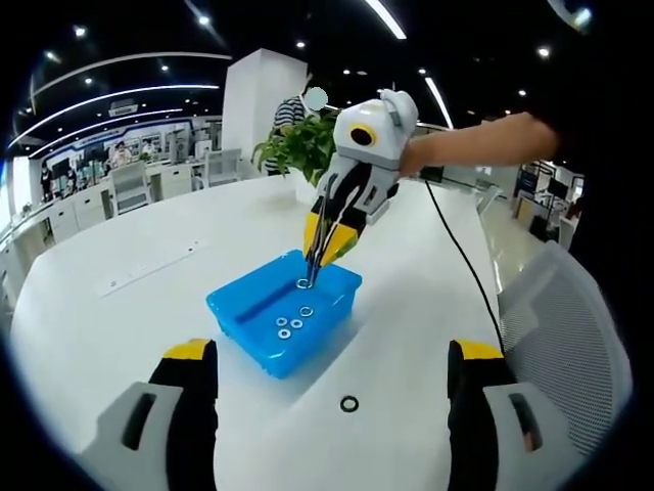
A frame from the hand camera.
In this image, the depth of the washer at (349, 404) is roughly 17cm.
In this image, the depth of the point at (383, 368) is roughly 21cm.
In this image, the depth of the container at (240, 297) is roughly 26cm.
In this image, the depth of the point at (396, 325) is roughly 28cm.
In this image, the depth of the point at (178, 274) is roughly 32cm.
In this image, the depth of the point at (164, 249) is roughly 39cm.
